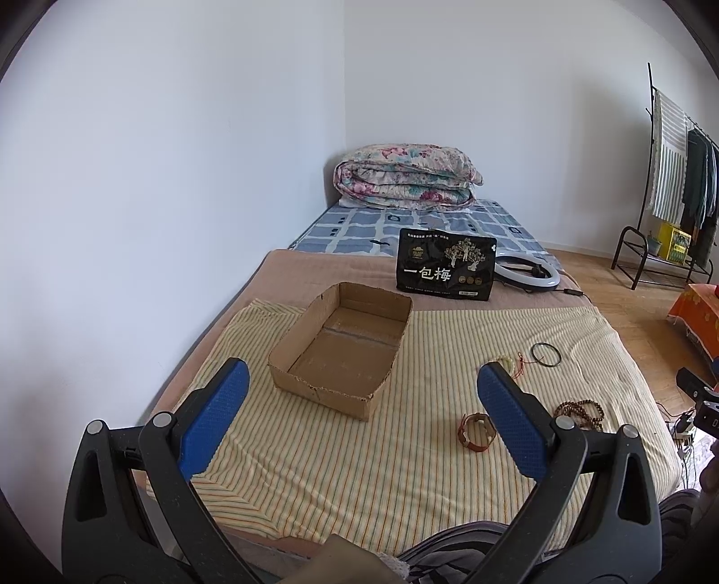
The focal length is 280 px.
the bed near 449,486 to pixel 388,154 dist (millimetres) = 1294
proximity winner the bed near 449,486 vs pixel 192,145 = bed near 449,486
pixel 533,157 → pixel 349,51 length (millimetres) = 1407
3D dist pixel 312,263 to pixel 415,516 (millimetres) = 671
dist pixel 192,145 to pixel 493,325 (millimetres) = 722
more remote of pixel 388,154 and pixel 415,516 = pixel 388,154
